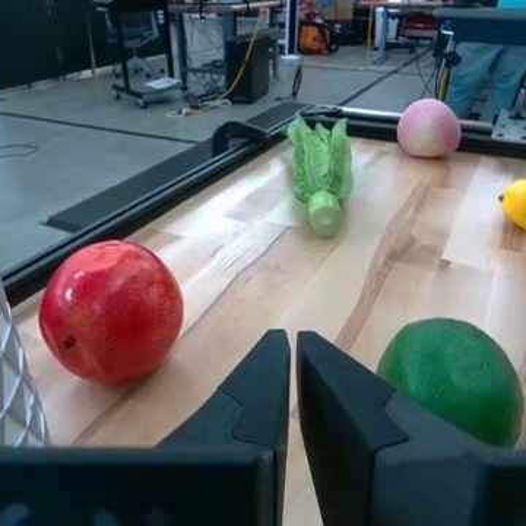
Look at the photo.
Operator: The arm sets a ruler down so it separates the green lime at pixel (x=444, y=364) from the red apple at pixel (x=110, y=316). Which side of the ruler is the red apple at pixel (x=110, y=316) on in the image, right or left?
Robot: left
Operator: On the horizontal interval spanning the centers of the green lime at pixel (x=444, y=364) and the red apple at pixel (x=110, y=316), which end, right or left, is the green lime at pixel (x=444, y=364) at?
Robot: right
